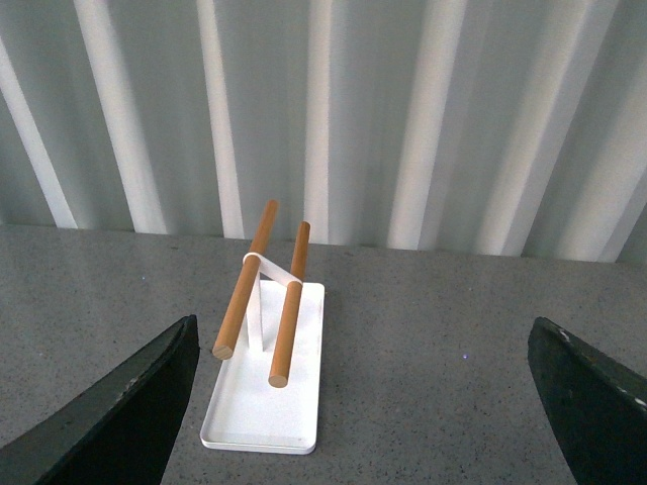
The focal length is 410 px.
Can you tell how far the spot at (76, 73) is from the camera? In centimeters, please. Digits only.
58.3
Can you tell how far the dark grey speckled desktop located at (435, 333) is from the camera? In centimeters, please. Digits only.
51.0
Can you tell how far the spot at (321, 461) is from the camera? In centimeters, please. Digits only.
36.2
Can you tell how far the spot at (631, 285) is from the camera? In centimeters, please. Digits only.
61.6
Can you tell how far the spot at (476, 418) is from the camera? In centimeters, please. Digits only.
40.3
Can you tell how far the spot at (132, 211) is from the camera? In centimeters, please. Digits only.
68.3
